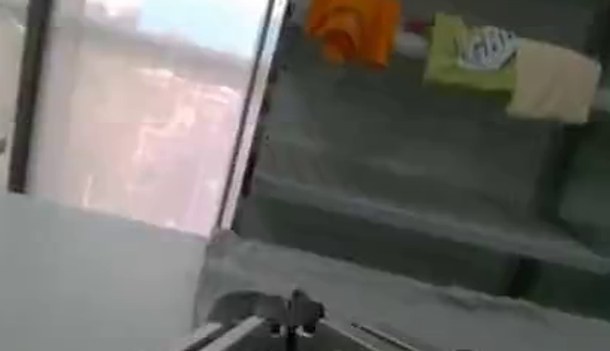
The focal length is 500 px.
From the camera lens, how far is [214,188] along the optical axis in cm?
166.5

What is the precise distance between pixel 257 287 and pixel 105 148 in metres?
1.335

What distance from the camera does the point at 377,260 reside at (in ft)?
5.009

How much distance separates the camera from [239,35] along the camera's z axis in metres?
1.563

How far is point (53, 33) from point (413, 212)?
4.049 feet

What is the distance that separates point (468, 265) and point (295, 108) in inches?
28.60

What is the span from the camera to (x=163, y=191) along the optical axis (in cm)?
164.8

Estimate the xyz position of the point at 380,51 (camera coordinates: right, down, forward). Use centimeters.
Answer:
(14.9, -25.0, 102.2)

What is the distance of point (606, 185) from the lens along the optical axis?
1513 mm

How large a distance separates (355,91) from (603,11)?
0.748m

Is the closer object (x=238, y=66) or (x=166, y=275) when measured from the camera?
(x=166, y=275)

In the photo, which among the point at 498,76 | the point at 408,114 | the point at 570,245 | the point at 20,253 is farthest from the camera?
the point at 408,114

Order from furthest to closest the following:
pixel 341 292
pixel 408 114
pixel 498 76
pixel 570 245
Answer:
pixel 408 114 → pixel 570 245 → pixel 498 76 → pixel 341 292

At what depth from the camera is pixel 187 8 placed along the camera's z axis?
1.535m

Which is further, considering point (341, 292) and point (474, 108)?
point (474, 108)

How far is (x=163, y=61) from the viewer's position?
1.563 metres

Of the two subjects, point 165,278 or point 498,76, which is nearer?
point 165,278

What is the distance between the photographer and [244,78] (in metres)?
1.585

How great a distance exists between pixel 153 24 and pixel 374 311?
53.02 inches

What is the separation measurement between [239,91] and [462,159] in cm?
71.8

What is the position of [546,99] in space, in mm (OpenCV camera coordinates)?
(515, -163, 1115)

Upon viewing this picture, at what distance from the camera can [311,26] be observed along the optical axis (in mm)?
1007

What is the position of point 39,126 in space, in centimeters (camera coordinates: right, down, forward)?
(-88.5, -16.6, 156.9)
